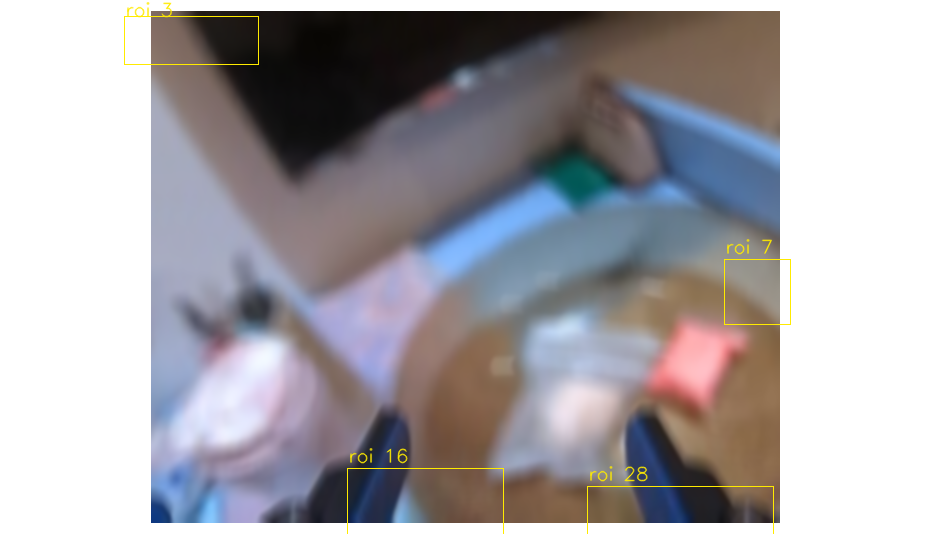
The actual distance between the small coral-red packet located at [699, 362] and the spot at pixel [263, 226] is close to 46.9 cm.
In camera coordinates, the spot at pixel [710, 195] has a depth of 40.3 cm.
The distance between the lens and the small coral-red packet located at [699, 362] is 26.9 cm.
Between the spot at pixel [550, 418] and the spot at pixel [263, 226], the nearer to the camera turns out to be the spot at pixel [550, 418].
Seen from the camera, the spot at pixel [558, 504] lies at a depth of 24.0 cm.
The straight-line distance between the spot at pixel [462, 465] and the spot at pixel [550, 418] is 6.0 cm.
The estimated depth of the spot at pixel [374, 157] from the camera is 52.3 cm.
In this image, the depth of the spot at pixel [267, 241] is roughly 53.0 cm.
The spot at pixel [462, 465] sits 26.9 cm from the camera.
